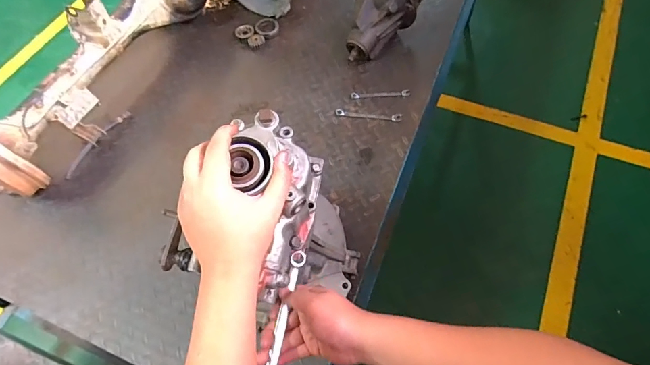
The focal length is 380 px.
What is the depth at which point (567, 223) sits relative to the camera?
166.7 cm

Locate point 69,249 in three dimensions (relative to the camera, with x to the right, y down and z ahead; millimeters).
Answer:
(-611, 162, 943)

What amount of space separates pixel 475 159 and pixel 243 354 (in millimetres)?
1897

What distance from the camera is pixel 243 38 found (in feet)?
3.943

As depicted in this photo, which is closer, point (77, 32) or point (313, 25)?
point (77, 32)

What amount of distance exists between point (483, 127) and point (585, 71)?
93.4 cm

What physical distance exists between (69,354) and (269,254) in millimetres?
1428

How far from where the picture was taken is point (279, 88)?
3.684 ft

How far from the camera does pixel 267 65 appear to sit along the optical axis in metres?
1.186

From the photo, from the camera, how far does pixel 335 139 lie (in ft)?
3.335

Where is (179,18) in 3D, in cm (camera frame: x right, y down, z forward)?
(-44.4, -50.3, 119.3)

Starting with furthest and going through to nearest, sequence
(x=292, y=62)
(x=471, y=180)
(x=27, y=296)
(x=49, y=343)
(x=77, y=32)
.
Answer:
1. (x=471, y=180)
2. (x=49, y=343)
3. (x=292, y=62)
4. (x=77, y=32)
5. (x=27, y=296)

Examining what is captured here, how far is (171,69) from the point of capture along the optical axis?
3.948 ft

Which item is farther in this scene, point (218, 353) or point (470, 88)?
point (470, 88)

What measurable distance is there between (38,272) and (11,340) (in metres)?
0.147

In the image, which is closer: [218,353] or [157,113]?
[218,353]

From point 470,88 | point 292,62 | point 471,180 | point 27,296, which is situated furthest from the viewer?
point 470,88

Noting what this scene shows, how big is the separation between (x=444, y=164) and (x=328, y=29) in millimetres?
1064

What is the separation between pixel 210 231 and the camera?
1.133 ft

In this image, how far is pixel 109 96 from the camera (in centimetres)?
115.0

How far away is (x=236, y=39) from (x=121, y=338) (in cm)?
90.2

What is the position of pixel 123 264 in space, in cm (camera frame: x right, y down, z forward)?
(-45.9, 18.8, 89.2)

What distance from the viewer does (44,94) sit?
94.6 cm
